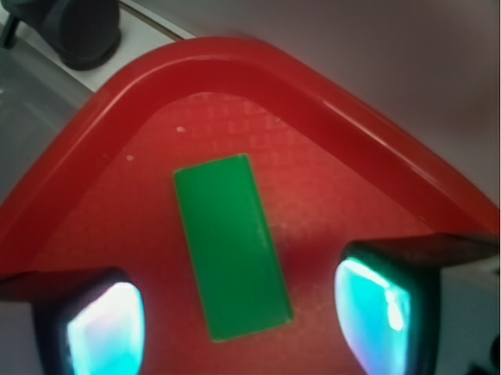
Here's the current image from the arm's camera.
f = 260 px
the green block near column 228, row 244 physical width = 3 cm
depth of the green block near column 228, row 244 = 9 cm
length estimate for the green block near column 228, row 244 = 6 cm
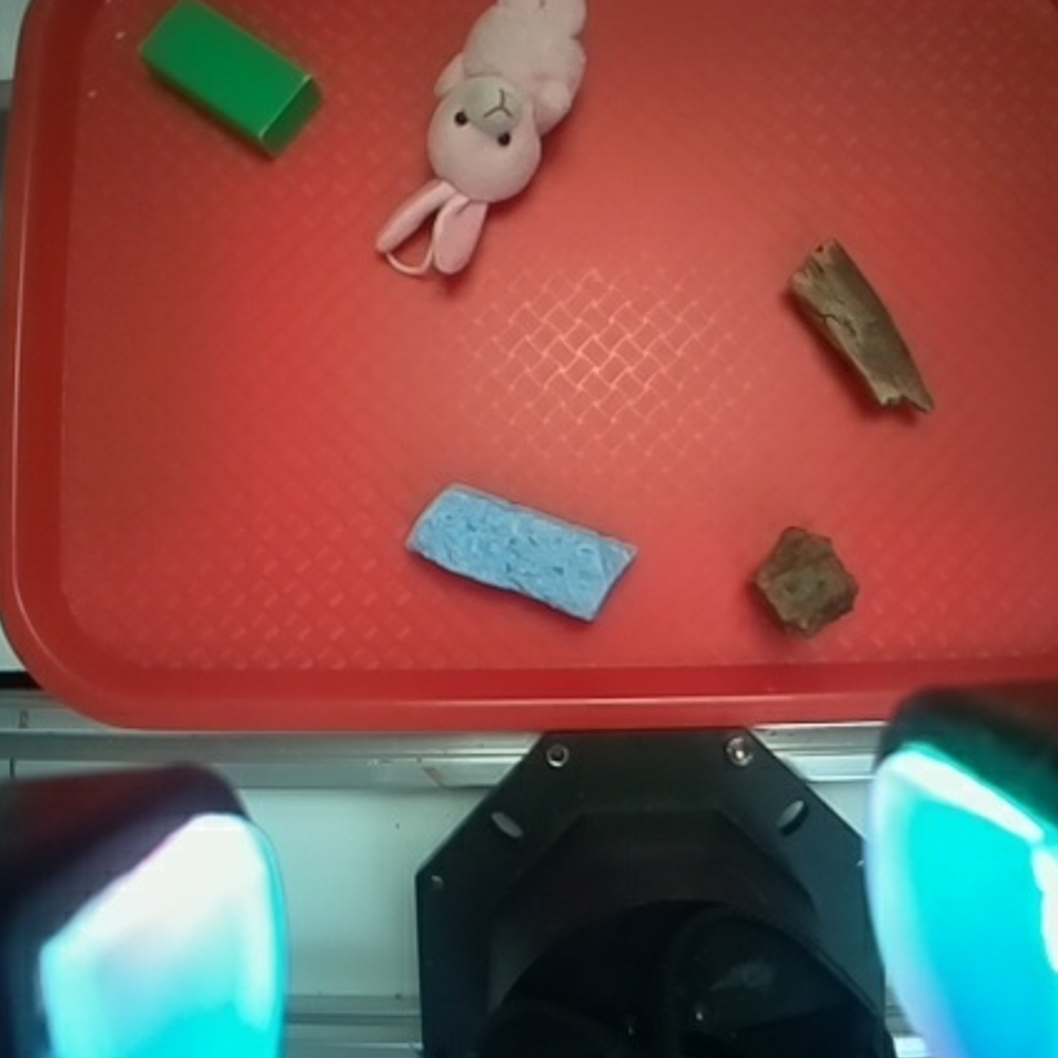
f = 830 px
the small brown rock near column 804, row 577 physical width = 3 cm
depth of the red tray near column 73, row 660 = 27 cm
